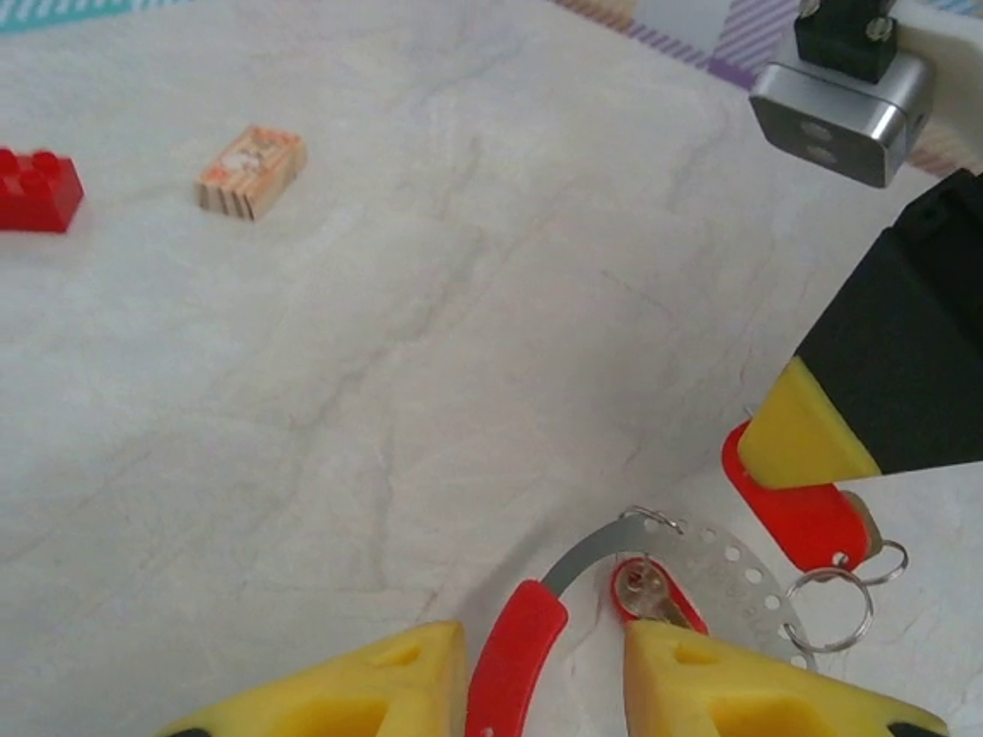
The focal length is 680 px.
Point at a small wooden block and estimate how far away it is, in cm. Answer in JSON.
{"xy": [242, 184], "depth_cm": 31.5}
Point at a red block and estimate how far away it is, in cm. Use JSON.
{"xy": [40, 184], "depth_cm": 27.9}
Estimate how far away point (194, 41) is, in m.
0.430
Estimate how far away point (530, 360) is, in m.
0.291
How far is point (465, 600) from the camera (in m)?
0.215
